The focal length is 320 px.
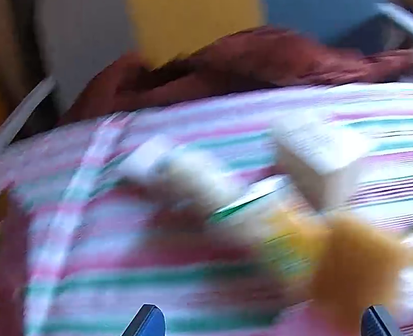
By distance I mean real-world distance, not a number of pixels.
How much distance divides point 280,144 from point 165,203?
13.3cm

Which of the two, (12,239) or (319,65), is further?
(319,65)

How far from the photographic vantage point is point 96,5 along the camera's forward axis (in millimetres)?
900

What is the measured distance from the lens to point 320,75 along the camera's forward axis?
19.20 inches

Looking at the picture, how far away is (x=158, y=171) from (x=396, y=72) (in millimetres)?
503

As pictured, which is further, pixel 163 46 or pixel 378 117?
pixel 163 46

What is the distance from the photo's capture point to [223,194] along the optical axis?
10.62 inches

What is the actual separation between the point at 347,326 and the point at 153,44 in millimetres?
965

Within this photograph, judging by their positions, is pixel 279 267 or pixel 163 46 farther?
pixel 163 46

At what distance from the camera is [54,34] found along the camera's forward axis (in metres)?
0.963

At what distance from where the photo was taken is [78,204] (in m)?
0.385

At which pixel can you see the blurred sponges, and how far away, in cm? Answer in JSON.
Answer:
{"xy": [351, 274], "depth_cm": 15.1}

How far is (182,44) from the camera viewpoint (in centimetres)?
93.1

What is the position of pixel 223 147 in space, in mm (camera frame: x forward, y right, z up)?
(383, 20, 24)

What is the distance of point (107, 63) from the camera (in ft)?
3.261

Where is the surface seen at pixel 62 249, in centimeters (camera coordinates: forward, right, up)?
(33.4, -17.2, -8.6)

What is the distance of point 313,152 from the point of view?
267 millimetres

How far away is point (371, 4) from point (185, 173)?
2.868 feet
